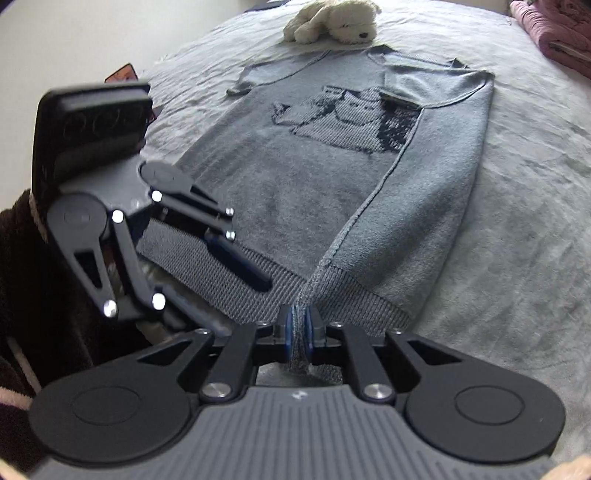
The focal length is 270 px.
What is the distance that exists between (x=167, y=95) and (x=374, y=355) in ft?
2.39

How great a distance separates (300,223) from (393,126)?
0.565ft

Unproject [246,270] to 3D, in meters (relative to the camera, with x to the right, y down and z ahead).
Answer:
(-0.036, 0.019, 0.193)

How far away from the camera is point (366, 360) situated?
0.229ft

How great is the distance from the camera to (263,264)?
235 millimetres

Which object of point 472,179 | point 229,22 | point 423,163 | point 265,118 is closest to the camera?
point 472,179

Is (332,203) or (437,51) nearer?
(332,203)

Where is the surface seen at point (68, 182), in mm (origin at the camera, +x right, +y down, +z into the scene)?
(-150, -41, 130)

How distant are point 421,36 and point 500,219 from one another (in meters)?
0.59

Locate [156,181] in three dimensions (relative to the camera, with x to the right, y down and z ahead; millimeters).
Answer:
(-107, -48, 186)

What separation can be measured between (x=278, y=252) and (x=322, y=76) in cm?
34.5

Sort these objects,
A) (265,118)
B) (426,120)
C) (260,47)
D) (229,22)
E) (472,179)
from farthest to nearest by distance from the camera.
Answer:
(229,22)
(260,47)
(265,118)
(426,120)
(472,179)

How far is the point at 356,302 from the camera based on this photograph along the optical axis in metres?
0.17

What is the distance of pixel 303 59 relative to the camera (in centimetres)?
47.5

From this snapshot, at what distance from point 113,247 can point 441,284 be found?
0.23 metres

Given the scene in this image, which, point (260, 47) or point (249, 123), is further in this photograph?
point (260, 47)

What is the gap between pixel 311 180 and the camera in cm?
27.7

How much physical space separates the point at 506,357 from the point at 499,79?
19.23 inches

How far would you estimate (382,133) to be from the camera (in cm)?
29.1

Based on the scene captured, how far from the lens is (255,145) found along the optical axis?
0.33 meters

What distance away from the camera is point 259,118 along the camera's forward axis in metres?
0.37

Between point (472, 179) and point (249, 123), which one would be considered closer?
point (472, 179)

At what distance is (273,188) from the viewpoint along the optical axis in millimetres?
282
